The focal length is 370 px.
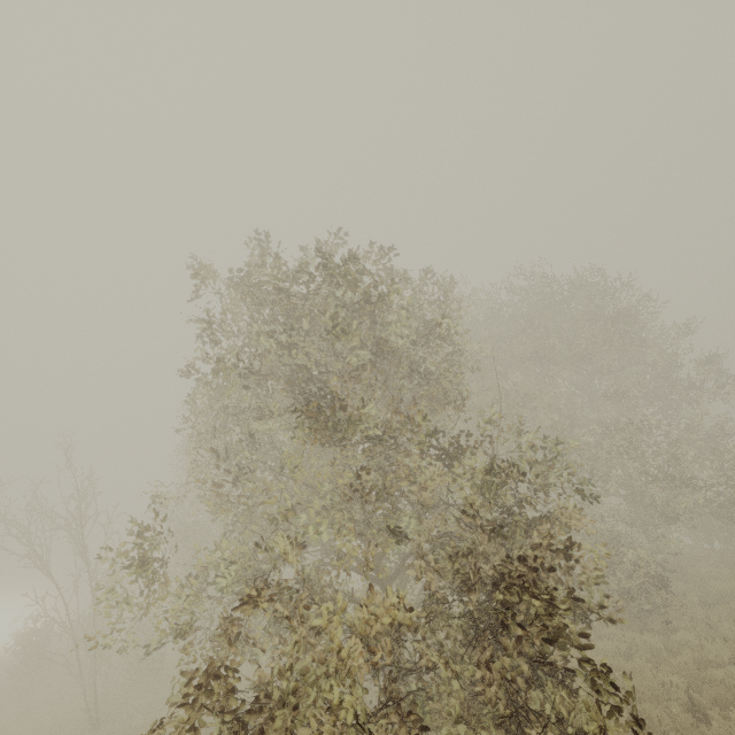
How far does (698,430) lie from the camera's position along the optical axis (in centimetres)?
1612

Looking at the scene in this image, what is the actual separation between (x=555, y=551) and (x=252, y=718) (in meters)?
4.43

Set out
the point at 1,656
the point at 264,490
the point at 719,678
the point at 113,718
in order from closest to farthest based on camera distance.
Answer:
the point at 264,490 < the point at 719,678 < the point at 113,718 < the point at 1,656

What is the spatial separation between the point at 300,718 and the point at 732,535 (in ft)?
72.7

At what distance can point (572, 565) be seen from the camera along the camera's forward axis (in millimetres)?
5852

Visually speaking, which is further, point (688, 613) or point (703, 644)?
point (688, 613)

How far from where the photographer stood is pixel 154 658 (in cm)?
1723

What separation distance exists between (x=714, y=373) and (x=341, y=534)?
2269 centimetres

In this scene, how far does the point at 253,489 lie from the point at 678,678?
462 inches

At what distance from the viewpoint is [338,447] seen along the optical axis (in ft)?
18.8

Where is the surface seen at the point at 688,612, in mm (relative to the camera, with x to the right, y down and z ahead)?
(10570, 8074, 12102)

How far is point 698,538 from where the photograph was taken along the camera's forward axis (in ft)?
62.0

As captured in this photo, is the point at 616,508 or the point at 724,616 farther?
the point at 616,508

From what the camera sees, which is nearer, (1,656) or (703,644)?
(703,644)

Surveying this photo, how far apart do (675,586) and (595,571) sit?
12.8m

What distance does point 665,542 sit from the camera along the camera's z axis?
14.8m

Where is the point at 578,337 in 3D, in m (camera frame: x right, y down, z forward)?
(9.84, -1.42, 17.16)

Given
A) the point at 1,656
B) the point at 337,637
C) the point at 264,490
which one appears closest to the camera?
the point at 337,637

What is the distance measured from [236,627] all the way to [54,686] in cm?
2515

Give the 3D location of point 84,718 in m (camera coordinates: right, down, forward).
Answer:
(-11.52, 14.28, 14.95)

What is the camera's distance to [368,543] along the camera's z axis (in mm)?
5262

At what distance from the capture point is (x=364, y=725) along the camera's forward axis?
13.8 feet
